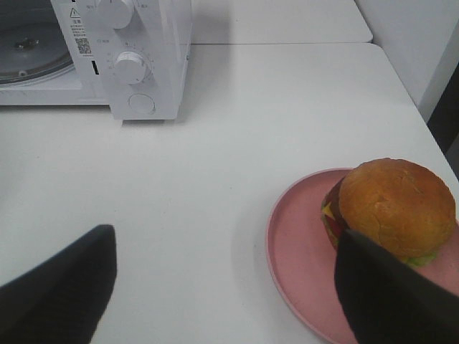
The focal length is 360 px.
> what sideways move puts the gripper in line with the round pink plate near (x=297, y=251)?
Right: 7.6 centimeters.
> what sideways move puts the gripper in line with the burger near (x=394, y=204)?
Right: 13.8 centimeters.
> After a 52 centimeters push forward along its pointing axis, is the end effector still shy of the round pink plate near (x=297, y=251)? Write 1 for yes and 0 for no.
0
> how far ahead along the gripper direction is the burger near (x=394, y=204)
~15.9 centimeters.
